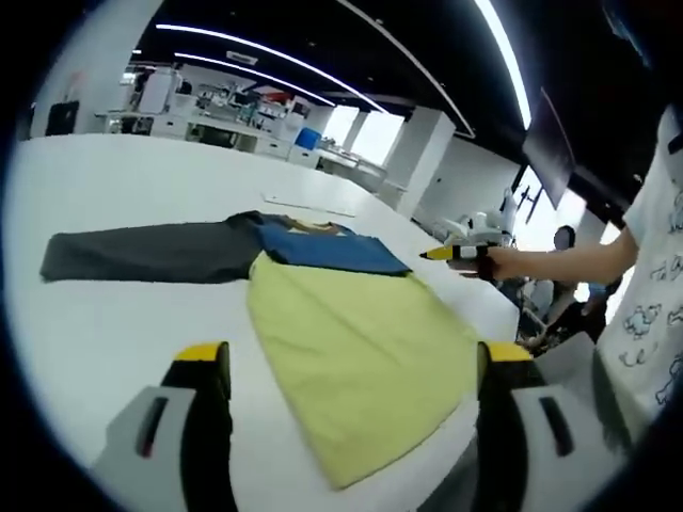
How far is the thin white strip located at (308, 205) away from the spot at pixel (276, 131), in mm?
I'd say 2234 mm.

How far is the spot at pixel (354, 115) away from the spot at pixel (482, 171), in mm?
I'd say 3972 mm.

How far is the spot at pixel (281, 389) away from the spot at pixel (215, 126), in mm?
I'd say 2486 mm.

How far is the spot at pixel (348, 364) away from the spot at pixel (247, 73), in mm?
I'd say 7587 mm.

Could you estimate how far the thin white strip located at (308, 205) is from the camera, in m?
Depth: 0.601 m.

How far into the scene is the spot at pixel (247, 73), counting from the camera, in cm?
The camera is 456.3 cm from the spot at pixel (247, 73).

